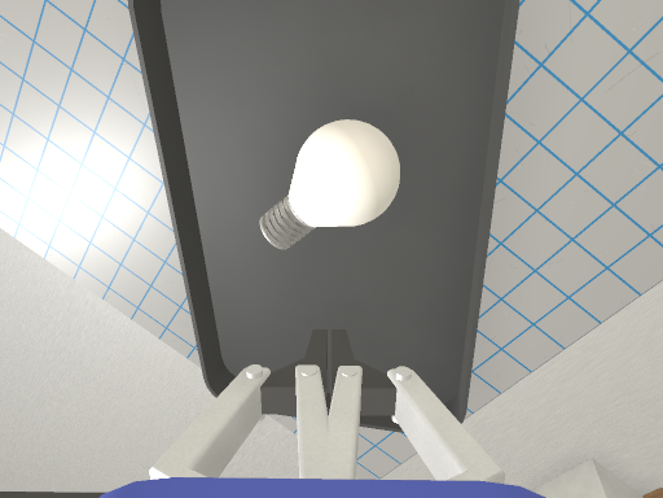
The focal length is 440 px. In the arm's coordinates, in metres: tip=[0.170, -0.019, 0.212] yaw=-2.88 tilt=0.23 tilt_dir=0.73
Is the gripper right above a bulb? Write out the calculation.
Bulb: at (336, 182)
Where the gripper would land: (378, 203)
Offset right in the picture: about -0.016 m
Offset up in the picture: about 0.029 m
Picture right, in the arm's axes = (cos(yaw), sin(yaw)) = (cos(-2.88), sin(-2.88)) = (-0.966, -0.259)
Picture up, in the arm's axes = (-sin(yaw), cos(yaw)) = (0.259, -0.966)
Move = offset right * picture right + offset up * picture up = -0.016 * (-0.966, -0.259) + 0.029 * (0.259, -0.966) = (0.023, -0.024) m
New position = tip + move = (0.170, -0.019) + (0.023, -0.024) = (0.193, -0.043) m
Length of the move = sqrt(0.023^2 + (-0.024)^2) = 0.033 m
Lined up (within 0.02 m)? 0.033 >= 0.02, so no
